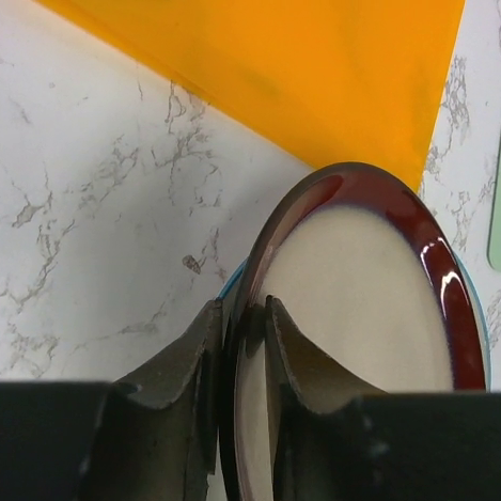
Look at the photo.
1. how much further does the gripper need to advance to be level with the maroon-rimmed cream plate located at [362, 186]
2.8 inches.
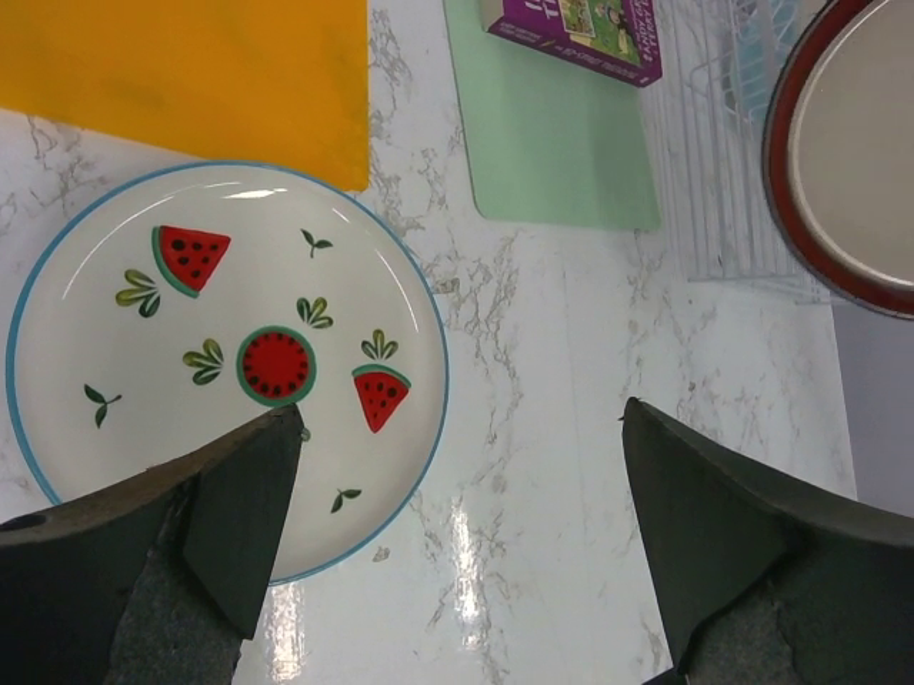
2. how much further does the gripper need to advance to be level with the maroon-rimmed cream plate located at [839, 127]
8.3 inches.
